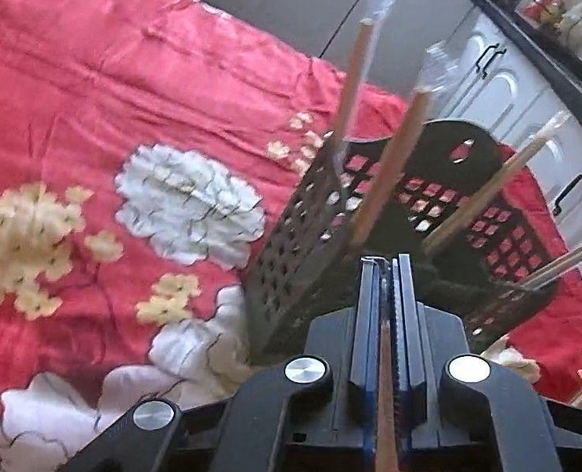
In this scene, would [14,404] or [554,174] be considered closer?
[14,404]

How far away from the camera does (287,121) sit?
1.545ft

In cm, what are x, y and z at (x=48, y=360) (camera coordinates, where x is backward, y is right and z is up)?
(-21.7, -12.4, -6.5)

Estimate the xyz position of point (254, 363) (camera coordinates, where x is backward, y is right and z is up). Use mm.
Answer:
(-277, -23, -75)

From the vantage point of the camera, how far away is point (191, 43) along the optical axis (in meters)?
0.495

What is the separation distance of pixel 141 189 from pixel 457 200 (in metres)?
0.217

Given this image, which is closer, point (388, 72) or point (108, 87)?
point (108, 87)

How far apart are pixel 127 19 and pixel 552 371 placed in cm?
54.8

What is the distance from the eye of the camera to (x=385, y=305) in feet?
0.358

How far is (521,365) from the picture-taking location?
37.4 centimetres

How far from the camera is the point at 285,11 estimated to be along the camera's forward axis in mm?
1812

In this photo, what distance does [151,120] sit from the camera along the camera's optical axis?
375mm

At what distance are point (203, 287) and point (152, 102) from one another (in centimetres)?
18.2

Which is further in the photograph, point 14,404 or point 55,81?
point 55,81

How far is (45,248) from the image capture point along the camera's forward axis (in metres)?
0.256

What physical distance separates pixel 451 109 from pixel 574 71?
44.8 cm

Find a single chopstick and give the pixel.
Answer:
[388,455]

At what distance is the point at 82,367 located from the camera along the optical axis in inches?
8.77
